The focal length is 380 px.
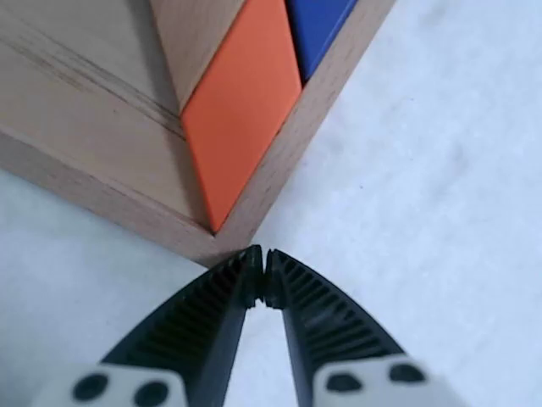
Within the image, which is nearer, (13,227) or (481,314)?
(13,227)

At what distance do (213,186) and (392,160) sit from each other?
0.193 feet

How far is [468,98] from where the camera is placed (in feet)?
0.41

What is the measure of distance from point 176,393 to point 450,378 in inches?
4.73

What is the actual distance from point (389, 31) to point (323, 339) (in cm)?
9.0

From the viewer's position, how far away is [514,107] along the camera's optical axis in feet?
0.42

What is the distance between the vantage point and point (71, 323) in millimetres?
121

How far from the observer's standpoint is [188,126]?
105 millimetres

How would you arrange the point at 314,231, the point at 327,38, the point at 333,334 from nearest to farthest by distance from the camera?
the point at 333,334
the point at 327,38
the point at 314,231

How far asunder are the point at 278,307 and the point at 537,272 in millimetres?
103

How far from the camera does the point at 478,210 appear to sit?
0.13 metres

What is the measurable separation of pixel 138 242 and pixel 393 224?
0.273 ft

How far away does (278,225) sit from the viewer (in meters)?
0.12

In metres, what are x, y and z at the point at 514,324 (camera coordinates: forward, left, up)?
(0.146, -0.094, -0.048)

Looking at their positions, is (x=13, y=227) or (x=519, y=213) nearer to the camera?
(x=13, y=227)

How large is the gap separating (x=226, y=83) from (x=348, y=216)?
0.06 meters

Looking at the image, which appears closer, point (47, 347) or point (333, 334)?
point (333, 334)

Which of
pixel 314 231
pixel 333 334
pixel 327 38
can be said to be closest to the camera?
pixel 333 334

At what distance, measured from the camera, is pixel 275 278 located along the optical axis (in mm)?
108

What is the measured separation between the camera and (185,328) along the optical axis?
89mm

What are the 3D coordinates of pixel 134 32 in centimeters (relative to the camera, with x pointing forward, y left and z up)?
(10.5, 3.6, 4.5)

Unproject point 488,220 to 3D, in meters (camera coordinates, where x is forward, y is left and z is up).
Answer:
(0.135, -0.077, -0.008)

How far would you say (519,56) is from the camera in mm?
124
